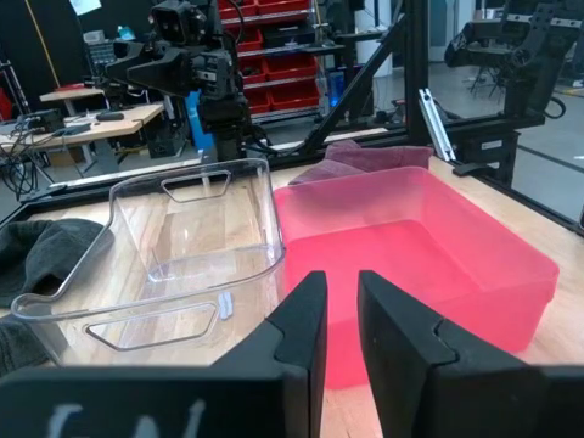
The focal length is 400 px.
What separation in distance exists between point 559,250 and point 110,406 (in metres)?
0.491

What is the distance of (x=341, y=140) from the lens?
81.5cm

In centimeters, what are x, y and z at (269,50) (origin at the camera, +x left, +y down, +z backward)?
(18.6, -142.7, -334.7)

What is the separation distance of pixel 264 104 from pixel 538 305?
349.8 centimetres

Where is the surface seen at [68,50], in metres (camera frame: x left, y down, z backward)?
(1.843, -1.395, -3.314)

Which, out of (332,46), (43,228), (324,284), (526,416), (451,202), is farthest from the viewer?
(332,46)

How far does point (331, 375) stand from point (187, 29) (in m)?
0.472

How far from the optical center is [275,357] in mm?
61

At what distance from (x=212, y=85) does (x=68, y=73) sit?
11.488ft

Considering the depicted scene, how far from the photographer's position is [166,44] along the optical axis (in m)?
0.544

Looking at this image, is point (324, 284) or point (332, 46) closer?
point (324, 284)

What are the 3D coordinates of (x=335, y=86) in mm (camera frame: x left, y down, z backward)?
(-391, -1182, -3517)

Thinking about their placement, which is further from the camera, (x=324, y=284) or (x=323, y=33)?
(x=323, y=33)

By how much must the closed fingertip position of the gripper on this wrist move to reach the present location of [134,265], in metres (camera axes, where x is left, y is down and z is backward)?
(0.190, 0.032, -0.336)

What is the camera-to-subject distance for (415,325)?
0.071 m

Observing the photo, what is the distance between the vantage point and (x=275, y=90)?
354.8 centimetres

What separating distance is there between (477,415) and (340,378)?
0.841 feet

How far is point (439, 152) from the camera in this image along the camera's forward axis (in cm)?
71.1

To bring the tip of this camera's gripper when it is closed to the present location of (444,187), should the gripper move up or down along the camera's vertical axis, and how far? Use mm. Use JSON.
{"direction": "up", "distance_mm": 54}

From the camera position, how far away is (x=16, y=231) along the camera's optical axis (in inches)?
20.77

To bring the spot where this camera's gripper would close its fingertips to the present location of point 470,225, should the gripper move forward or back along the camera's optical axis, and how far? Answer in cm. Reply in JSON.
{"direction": "forward", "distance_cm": 26.8}

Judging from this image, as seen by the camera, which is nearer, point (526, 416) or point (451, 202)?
point (526, 416)

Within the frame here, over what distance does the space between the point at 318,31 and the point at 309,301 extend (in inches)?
145.10

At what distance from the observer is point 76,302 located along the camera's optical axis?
32.6cm

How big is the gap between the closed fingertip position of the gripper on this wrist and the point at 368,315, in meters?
0.018

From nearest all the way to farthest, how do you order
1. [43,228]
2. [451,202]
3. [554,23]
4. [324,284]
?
[324,284], [451,202], [43,228], [554,23]

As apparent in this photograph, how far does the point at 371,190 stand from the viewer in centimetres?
49.9
